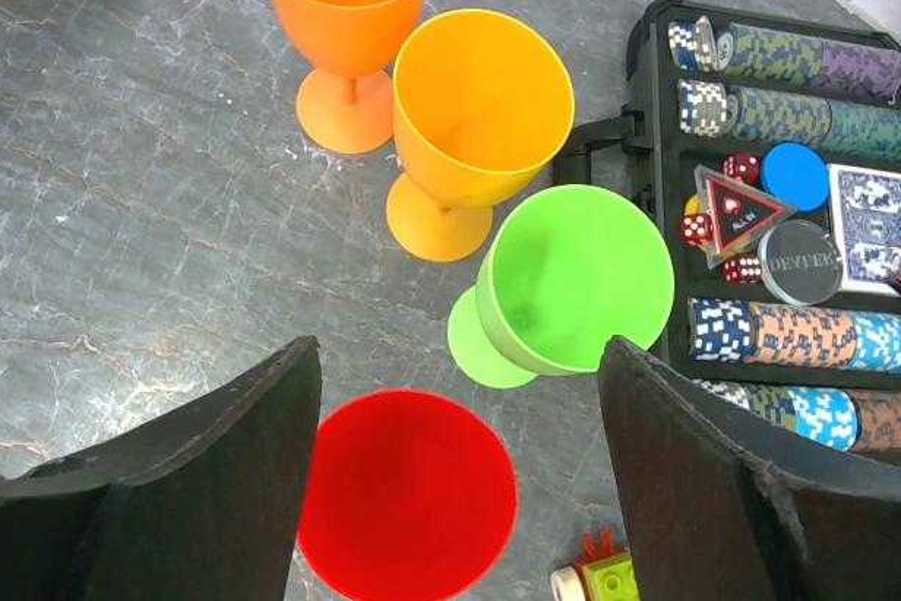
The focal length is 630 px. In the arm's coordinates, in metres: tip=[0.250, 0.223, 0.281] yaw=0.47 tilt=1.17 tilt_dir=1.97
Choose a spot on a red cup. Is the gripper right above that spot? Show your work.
Red cup: at (411, 486)
Where the gripper would land: (419, 392)
Offset right in the picture ≈ 0.001 m
Offset up in the picture ≈ -0.036 m
Picture right, in the arm's axes = (cos(yaw), sin(yaw)) = (cos(0.47), sin(0.47)) = (0.892, 0.453)
Picture up, in the arm's axes = (-sin(yaw), cos(yaw)) = (-0.453, 0.892)
Move = offset right · picture right + offset up · picture up = 0.001 · (0.892, 0.453) + (-0.036) · (-0.453, 0.892) = (0.017, -0.032) m
Goal = tip + move = (0.250, 0.223) + (0.017, -0.032) = (0.267, 0.191) m
Length of the move = √(0.017² + (-0.032)²) = 0.036 m
Lined up (within 0.02 m)? 0.036 ≥ 0.02, so no
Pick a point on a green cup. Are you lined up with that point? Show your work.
Green cup: at (575, 288)
Where the gripper would land: (419, 392)
Offset right in the picture ≈ 0.086 m
Offset up in the picture ≈ 0.061 m
Picture right, in the arm's axes = (cos(yaw), sin(yaw)) = (cos(0.47), sin(0.47)) = (0.892, 0.453)
Picture up, in the arm's axes = (-sin(yaw), cos(yaw)) = (-0.453, 0.892)
Move = offset right · picture right + offset up · picture up = 0.086 · (0.892, 0.453) + 0.061 · (-0.453, 0.892) = (0.049, 0.093) m
Goal = tip + move = (0.250, 0.223) + (0.049, 0.093) = (0.299, 0.316) m
Length of the move = √(0.049² + 0.093²) = 0.105 m
Lined up (within 0.02 m)? 0.105 ≥ 0.02, so no
